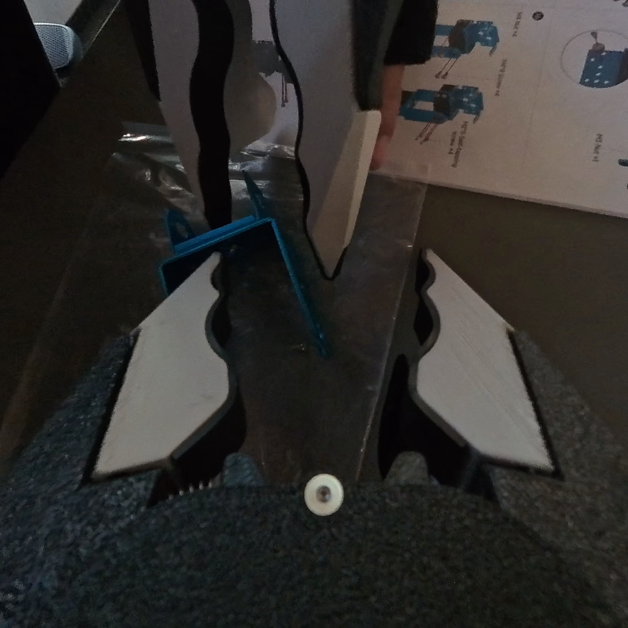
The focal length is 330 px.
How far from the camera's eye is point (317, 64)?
0.295ft

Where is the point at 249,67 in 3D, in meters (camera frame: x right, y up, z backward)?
(-0.028, 0.109, -0.136)

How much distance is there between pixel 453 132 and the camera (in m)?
0.153

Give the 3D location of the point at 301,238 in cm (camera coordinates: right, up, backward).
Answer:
(-0.5, 3.9, -16.2)

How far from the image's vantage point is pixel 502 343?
8.4 cm

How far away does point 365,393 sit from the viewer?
14.8 cm

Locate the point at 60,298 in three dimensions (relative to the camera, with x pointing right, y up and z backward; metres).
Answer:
(-0.135, 0.010, -0.184)

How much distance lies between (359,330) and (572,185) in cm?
11.7

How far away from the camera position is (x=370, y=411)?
0.147m

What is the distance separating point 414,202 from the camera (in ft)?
0.503

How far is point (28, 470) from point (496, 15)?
25.2cm

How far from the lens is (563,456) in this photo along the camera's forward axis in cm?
6.1

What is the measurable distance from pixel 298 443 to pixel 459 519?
0.353ft

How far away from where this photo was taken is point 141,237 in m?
0.180

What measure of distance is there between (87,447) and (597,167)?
20.7 cm

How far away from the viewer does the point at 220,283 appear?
4.64 inches

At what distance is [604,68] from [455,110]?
0.071 meters
